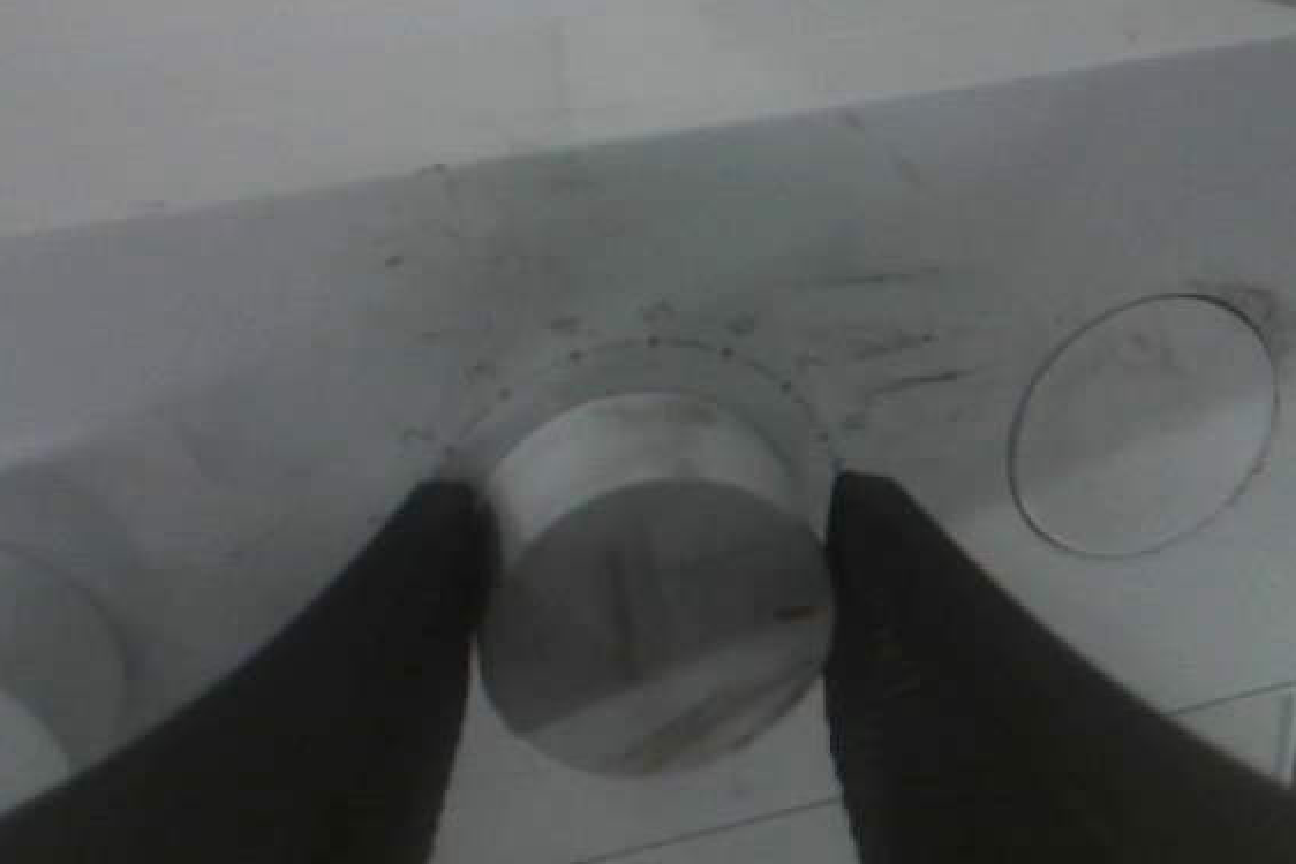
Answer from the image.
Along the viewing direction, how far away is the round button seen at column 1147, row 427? 5.5 in
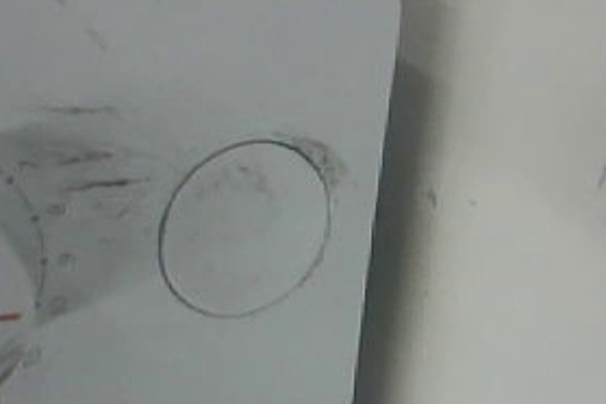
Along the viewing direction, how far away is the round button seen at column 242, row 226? 8.0 in
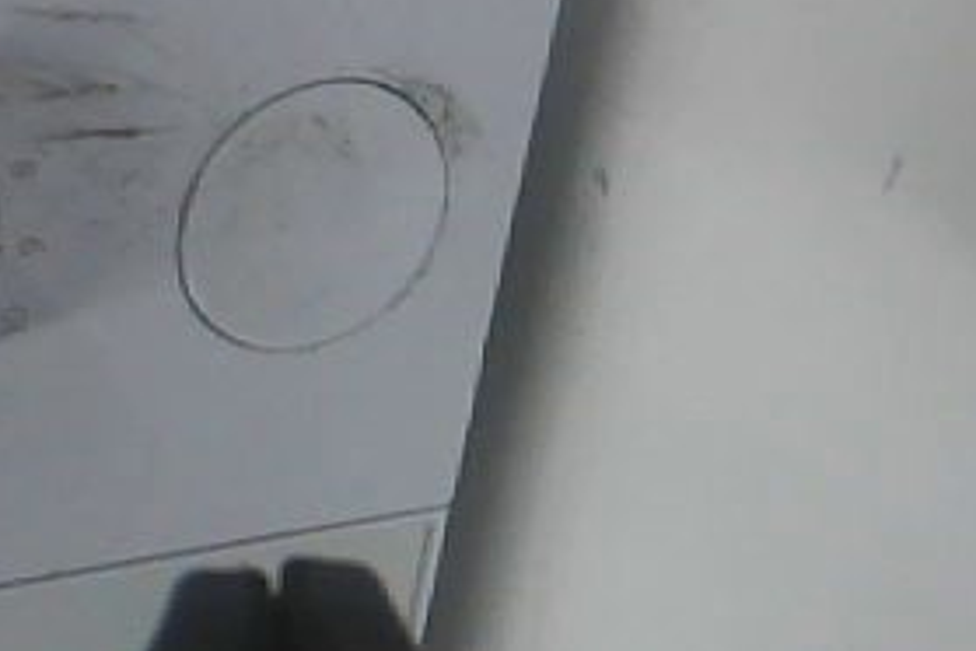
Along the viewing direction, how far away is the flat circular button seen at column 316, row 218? 8.1 in
